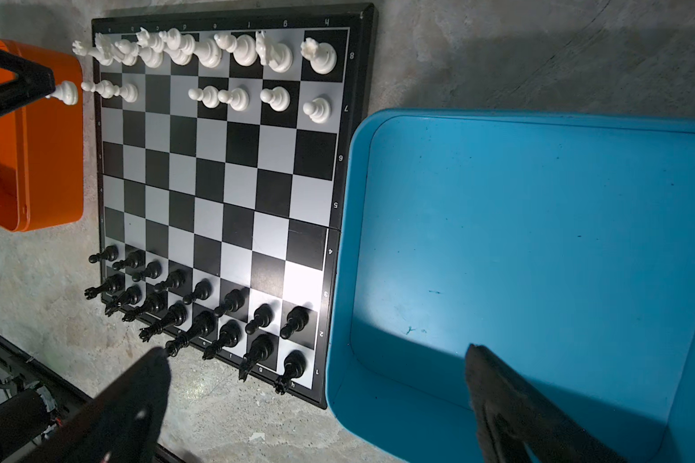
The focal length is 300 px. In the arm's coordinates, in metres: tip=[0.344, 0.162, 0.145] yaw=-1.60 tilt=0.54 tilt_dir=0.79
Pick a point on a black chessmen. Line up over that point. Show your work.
Black chessmen: at (296, 361)
Going straight down, the gripper lands at: (387, 247)
Gap right in the picture ≈ -0.068 m
Gap up in the picture ≈ -0.090 m
Picture right, in the arm's axes = (cos(yaw), sin(yaw)) = (cos(-1.60), sin(-1.60)) = (-0.029, -1.000)
Picture up, in the arm's axes = (-sin(yaw), cos(yaw)) = (1.000, -0.029)
Move = gap right · picture right + gap up · picture up = -0.068 · (-0.029, -1.000) + (-0.090) · (1.000, -0.029) = (-0.088, 0.071) m
New position = tip + move = (0.344, 0.162) + (-0.088, 0.071) = (0.256, 0.233) m
Distance to move = √((-0.088)² + 0.071²) = 0.113 m
Lined up before moving (within 0.02 m)? 0.113 ≥ 0.02, so no
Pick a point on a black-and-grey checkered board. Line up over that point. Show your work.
Black-and-grey checkered board: at (221, 186)
Going straight down, the gripper lands at: (387, 247)
Gap right in the picture ≈ -0.137 m
Gap up in the picture ≈ 0.039 m
Picture right, in the arm's axes = (cos(yaw), sin(yaw)) = (cos(-1.60), sin(-1.60)) = (-0.029, -1.000)
Picture up, in the arm's axes = (-sin(yaw), cos(yaw)) = (1.000, -0.029)
Move = gap right · picture right + gap up · picture up = -0.137 · (-0.029, -1.000) + 0.039 · (1.000, -0.029) = (0.043, 0.136) m
New position = tip + move = (0.344, 0.162) + (0.043, 0.136) = (0.387, 0.298) m
Distance to move = √(0.043² + 0.136²) = 0.143 m
Lined up before moving (within 0.02 m)? 0.143 ≥ 0.02, so no
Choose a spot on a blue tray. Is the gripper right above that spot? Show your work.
Blue tray: at (533, 234)
Going straight down, the gripper lands at: (387, 247)
Gap right in the picture ≈ 0.087 m
Gap up in the picture ≈ 0.017 m
Picture right, in the arm's axes = (cos(yaw), sin(yaw)) = (cos(-1.60), sin(-1.60)) = (-0.029, -1.000)
Picture up, in the arm's axes = (-sin(yaw), cos(yaw)) = (1.000, -0.029)
Move = gap right · picture right + gap up · picture up = 0.087 · (-0.029, -1.000) + 0.017 · (1.000, -0.029) = (0.014, -0.087) m
New position = tip + move = (0.344, 0.162) + (0.014, -0.087) = (0.358, 0.075) m
Distance to move = √(0.014² + (-0.087)²) = 0.088 m
Lined up (within 0.02 m)? 0.088 ≥ 0.02, so no
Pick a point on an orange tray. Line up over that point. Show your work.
Orange tray: at (20, 171)
Going straight down, the gripper lands at: (387, 247)
Gap right in the picture ≈ -0.356 m
Gap up in the picture ≈ 0.051 m
Picture right, in the arm's axes = (cos(yaw), sin(yaw)) = (cos(-1.60), sin(-1.60)) = (-0.029, -1.000)
Picture up, in the arm's axes = (-sin(yaw), cos(yaw)) = (1.000, -0.029)
Move = gap right · picture right + gap up · picture up = -0.356 · (-0.029, -1.000) + 0.051 · (1.000, -0.029) = (0.061, 0.355) m
New position = tip + move = (0.344, 0.162) + (0.061, 0.355) = (0.405, 0.517) m
Distance to move = √(0.061² + 0.355²) = 0.360 m
Lined up before moving (within 0.02 m)? 0.360 ≥ 0.02, so no
